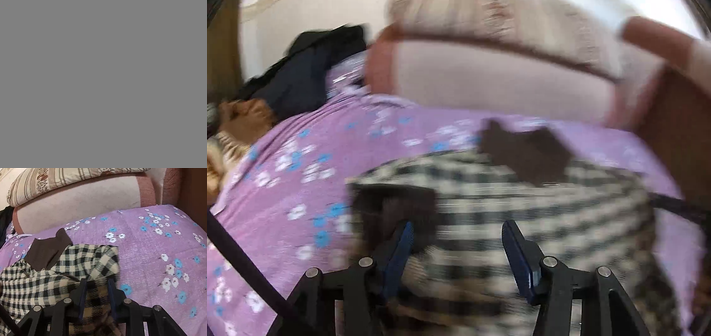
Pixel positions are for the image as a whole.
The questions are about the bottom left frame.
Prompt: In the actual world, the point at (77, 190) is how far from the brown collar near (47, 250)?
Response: 28.3 cm

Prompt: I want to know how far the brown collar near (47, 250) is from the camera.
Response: 27.5 cm

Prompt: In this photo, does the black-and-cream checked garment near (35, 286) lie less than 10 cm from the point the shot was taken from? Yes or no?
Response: No

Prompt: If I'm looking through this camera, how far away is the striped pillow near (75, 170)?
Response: 30.5 cm

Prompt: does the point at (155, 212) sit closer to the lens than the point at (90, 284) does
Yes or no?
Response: No

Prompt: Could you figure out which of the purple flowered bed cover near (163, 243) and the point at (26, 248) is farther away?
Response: The point at (26, 248)

